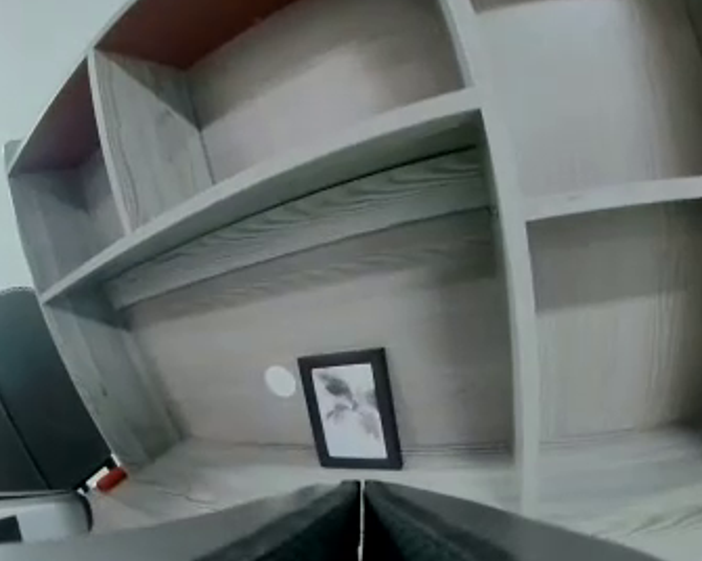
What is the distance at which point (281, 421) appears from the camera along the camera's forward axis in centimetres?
44.0

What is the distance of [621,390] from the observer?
268mm

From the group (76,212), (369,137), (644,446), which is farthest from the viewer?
(76,212)

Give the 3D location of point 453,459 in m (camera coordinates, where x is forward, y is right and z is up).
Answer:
(0.329, 0.124, -0.212)

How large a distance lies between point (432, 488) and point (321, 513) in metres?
0.288

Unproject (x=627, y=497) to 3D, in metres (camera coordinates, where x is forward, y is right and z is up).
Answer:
(0.194, 0.264, -0.195)

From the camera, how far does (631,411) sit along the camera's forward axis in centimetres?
26.6

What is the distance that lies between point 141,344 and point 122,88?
424mm

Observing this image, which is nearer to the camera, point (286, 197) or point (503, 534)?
point (503, 534)

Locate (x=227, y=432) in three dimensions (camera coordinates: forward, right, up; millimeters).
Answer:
(493, -220, -260)

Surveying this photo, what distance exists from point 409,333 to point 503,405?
0.138 metres

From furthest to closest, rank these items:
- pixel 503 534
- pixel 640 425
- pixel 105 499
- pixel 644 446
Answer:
pixel 105 499 → pixel 640 425 → pixel 644 446 → pixel 503 534

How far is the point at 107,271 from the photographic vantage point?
37.1 centimetres

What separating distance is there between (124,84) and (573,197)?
411 millimetres

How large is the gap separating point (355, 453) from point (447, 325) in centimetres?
19.9

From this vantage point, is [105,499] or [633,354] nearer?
[633,354]

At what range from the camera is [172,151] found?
32.8 cm

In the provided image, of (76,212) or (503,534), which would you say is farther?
(76,212)

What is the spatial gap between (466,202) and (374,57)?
0.169 m

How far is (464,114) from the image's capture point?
167 mm

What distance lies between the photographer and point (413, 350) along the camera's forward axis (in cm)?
34.5

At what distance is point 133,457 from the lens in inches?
17.78

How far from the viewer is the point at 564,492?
23.0cm
